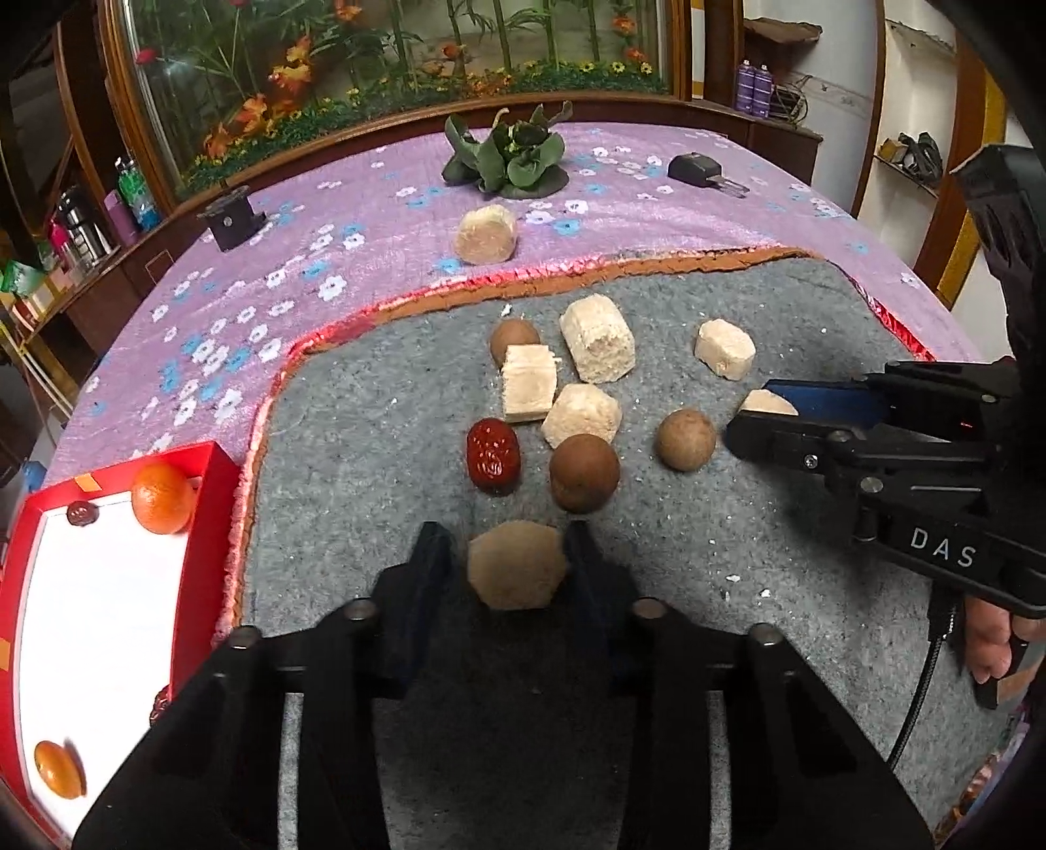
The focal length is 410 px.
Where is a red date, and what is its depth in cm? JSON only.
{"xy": [494, 456], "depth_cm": 13.5}
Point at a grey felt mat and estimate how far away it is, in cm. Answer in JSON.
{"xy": [391, 458], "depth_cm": 15.4}
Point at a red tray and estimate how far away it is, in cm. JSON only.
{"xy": [216, 523], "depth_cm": 12.9}
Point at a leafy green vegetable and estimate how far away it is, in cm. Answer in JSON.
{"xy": [506, 153], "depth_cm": 30.9}
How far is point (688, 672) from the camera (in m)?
0.056
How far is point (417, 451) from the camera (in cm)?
15.4
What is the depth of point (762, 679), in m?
0.052
